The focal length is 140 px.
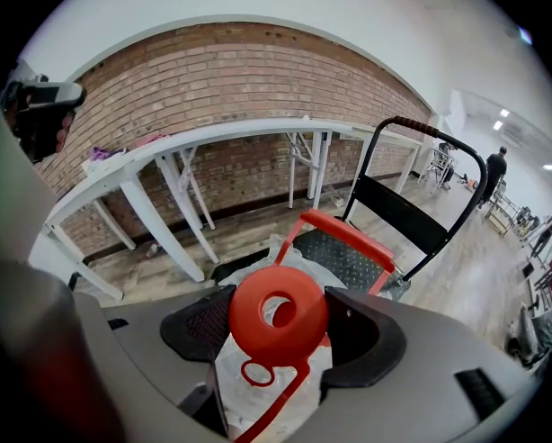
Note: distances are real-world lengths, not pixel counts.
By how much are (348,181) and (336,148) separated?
0.515 metres

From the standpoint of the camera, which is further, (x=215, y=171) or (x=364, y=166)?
(x=215, y=171)

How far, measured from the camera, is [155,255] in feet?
2.857

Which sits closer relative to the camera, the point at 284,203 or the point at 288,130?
the point at 288,130

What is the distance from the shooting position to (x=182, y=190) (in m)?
0.527

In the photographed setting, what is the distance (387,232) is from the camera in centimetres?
97.6

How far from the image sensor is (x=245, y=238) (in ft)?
3.285

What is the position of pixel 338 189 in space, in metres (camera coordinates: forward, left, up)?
(1.496, -0.741, 0.380)

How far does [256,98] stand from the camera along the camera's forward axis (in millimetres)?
707

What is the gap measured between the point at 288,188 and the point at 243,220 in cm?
51.2

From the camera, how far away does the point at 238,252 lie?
2.976 feet

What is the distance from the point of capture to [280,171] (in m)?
1.116

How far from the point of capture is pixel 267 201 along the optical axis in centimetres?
125.8

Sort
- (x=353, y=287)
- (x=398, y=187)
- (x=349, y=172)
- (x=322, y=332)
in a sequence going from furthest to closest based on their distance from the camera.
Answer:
1. (x=349, y=172)
2. (x=398, y=187)
3. (x=353, y=287)
4. (x=322, y=332)

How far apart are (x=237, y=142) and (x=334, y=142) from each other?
881 mm

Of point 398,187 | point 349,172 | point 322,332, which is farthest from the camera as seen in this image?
point 349,172

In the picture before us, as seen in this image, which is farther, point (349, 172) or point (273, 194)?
point (349, 172)

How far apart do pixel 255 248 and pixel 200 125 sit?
0.901 metres

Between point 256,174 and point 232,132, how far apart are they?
71.9cm

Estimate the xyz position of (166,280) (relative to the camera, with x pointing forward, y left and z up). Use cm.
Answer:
(73.0, 74.3, -40.0)

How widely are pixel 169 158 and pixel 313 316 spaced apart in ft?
3.536

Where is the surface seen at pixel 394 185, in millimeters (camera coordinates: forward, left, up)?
(1676, -1852, 573)

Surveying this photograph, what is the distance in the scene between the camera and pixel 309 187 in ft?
4.247
